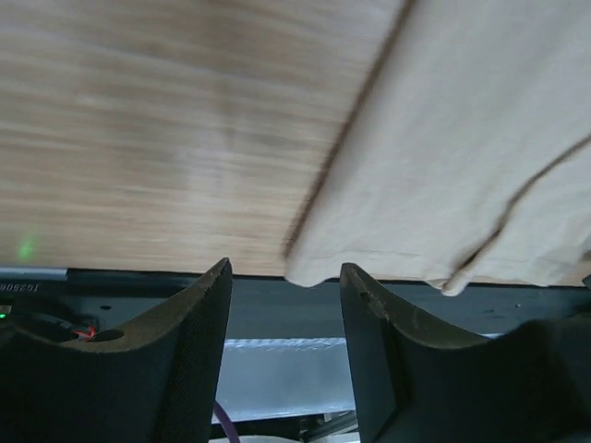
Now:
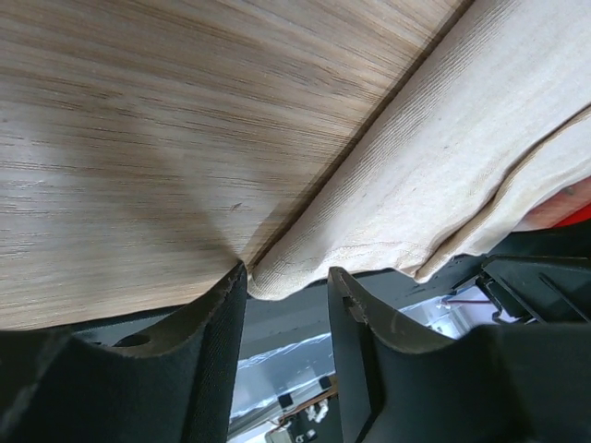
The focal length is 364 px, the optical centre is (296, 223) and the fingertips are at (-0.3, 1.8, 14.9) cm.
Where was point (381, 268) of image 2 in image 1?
[409, 277]
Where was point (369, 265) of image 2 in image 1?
[391, 271]
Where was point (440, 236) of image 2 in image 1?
[461, 255]
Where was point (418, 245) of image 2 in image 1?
[439, 260]
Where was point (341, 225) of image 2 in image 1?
[343, 230]
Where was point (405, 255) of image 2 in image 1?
[429, 268]
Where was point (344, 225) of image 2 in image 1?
[347, 231]
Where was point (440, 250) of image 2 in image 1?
[463, 268]
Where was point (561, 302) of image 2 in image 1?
out of view
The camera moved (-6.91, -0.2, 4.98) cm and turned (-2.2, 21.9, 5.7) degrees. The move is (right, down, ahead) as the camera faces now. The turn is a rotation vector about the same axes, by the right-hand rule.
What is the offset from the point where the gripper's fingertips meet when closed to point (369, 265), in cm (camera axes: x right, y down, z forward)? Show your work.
Match in image 1: (391, 271)
Lens distortion: small
Corrected for the turn = (391, 271) rotated by (2.2, -21.9, -5.7) degrees = (253, 253)
Shift in x = 253 - 369 = -116 px
Pixels from centre = 253 - 296 = -43 px
Depth = (focal length · move right - pixels from centre · move ahead) / shift = (364 · (-6.91) - (-43) · 4.98) / (-116) = (-2515.24 - (-214.14)) / (-116) = -2301.1 / (-116) = 19.8 cm
Right of the camera = (x - centre x) · depth / focal length = (369 - 296) · 19.8 / 364 = 4.0 cm
Down from the camera = (y - centre y) · depth / focal length = (265 - 223) · 19.8 / 364 = 2.3 cm
From the fingertips = (right, down, depth) - fingertips = (4.0, 2.3, 19.8) - (-0.3, 1.8, 14.9) = (4.3, 0.5, 4.9) cm
Is that point where the fingertips would close? no
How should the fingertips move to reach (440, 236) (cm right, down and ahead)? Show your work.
Match in image 1: (461, 255)
Lens distortion: small
Corrected for the turn = (461, 255) rotated by (2.2, -21.9, -5.7) degrees = (313, 230)
Shift in x = 313 - 440 = -127 px
Pixels from centre = 313 - 296 = 17 px
Depth = (focal length · move right - pixels from centre · move ahead) / shift = (364 · (-6.91) - 17 · 4.98) / (-127) = (-2515.24 - 84.66) / (-127) = -2599.9 / (-127) = 20.5 cm
Right of the camera = (x - centre x) · depth / focal length = (440 - 296) · 20.5 / 364 = 8.1 cm
Down from the camera = (y - centre y) · depth / focal length = (236 - 223) · 20.5 / 364 = 0.7 cm
From the fingertips = (right, down, depth) - fingertips = (8.1, 0.7, 20.5) - (-0.3, 1.8, 14.9) = (8.4, -1.1, 5.6) cm
Is that point where the fingertips would close? no
